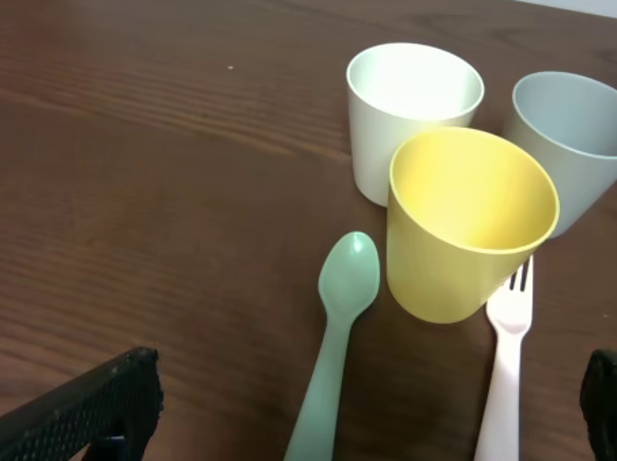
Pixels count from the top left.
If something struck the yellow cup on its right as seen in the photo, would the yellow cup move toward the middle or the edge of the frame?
The middle.

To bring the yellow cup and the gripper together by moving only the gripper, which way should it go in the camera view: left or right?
Right.

